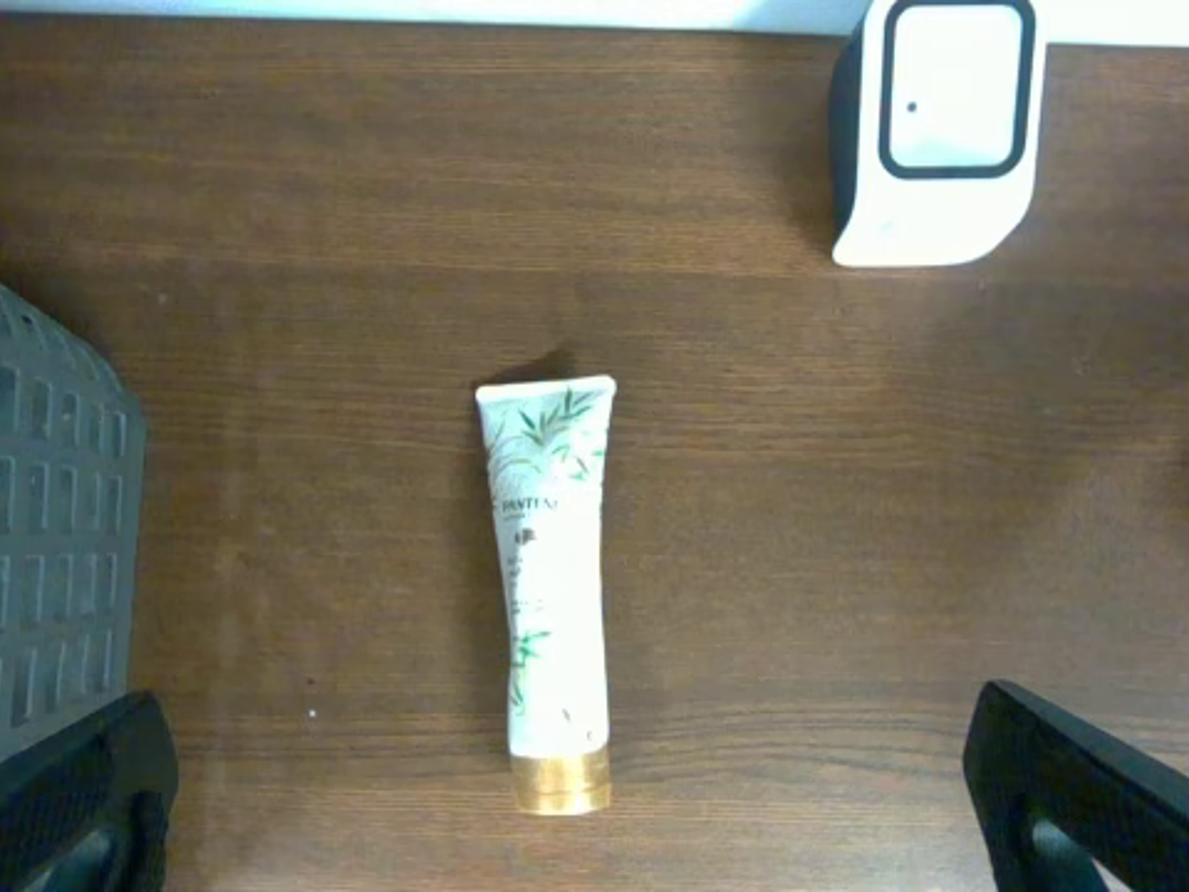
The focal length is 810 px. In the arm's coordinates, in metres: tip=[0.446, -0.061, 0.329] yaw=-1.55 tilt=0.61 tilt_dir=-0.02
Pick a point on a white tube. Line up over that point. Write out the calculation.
White tube: at (553, 583)
Spot straight below the gripper: (561, 608)
Offset right in the image ≈ -0.004 m
Offset up in the image ≈ 0.012 m
Image right, in the arm's axes = (cos(yaw), sin(yaw)) = (cos(-1.55), sin(-1.55)) = (0.021, -1.000)
Image up, in the arm's axes = (-sin(yaw), cos(yaw)) = (1.000, 0.021)
Move = offset right * image right + offset up * image up = -0.004 * (0.021, -1.000) + 0.012 * (1.000, 0.021) = (0.012, 0.004) m
Goal = tip + move = (0.446, -0.061) + (0.012, 0.004) = (0.458, -0.057) m
Length of the move = sqrt(0.012^2 + 0.004^2) = 0.013 m
Lined up to begin with (within 0.02 m)? 0.013 < 0.02, so yes
